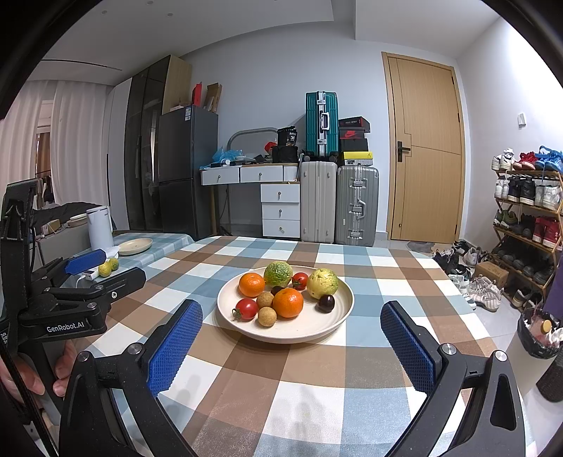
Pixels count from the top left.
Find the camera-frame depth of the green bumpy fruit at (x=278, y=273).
The green bumpy fruit at (x=278, y=273) sits about 0.352m away.
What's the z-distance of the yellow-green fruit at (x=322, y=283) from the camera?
Roughly 0.315m from the viewpoint.
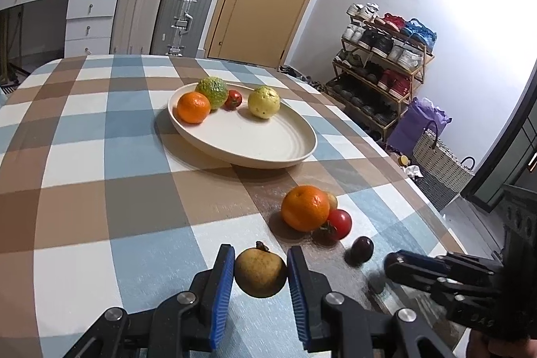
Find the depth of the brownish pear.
The brownish pear sits about 0.109m away.
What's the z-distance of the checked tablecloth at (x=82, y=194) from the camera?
Roughly 0.166m from the viewpoint.
